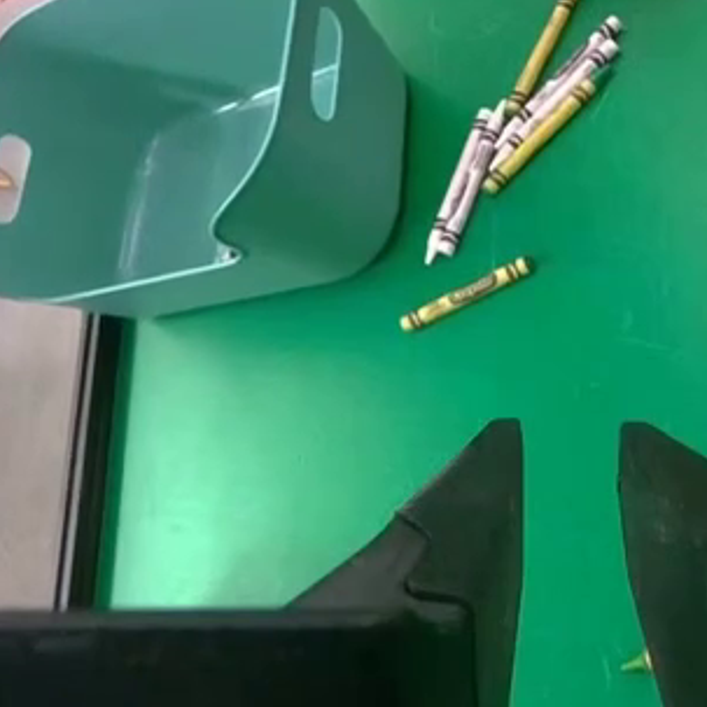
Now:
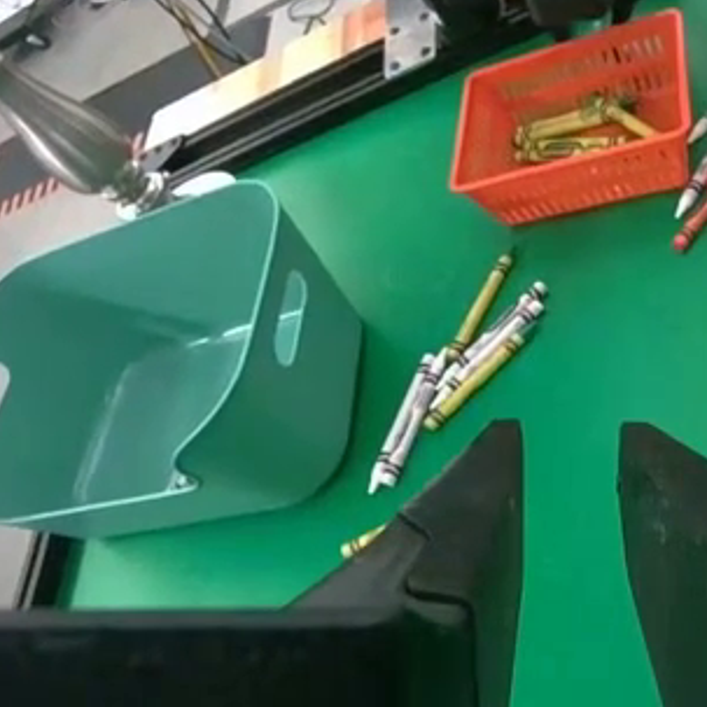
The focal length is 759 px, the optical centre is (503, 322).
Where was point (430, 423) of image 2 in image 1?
[490, 185]
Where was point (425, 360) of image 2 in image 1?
[481, 115]
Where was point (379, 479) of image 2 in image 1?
[436, 248]
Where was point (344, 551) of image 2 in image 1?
[403, 327]
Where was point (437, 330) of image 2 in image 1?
[493, 80]
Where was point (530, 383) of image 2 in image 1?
[602, 143]
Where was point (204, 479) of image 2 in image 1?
[248, 251]
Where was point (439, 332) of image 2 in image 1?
[496, 83]
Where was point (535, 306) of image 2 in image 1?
[608, 47]
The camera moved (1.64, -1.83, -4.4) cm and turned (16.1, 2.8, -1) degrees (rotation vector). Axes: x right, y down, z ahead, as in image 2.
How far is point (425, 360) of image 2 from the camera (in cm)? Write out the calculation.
Match in image 1: (481, 115)
Lens distortion: small
With the camera's turn undone = (481, 115) rotated by (-16.1, -2.8, 1) degrees = (447, 332)
Disparity in y = 332 - 360 = -28 px
Pixels from centre = 332 - 322 = 10 px
Depth = (focal length * move down - pixels from centre * move ahead) / disparity = (759 * (-1.83) - 10 * (-4.4)) / (-28) = (-1388.97 - (-44)) / (-28) = -1344.97 / (-28) = 48.0 cm
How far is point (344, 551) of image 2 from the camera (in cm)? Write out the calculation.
Match in image 1: (403, 327)
Lens distortion: small
With the camera's turn undone = (403, 327) rotated by (-16.1, -2.8, 1) degrees = (358, 545)
Disparity in x = 358 - 344 = 14 px
Pixels from centre = 358 - 503 = -145 px
Depth = (focal length * move right - pixels from centre * move ahead) / disparity = (759 * 1.64 - (-145) * (-4.4)) / 14 = (1244.76 - 638) / 14 = 606.76 / 14 = 43.3 cm
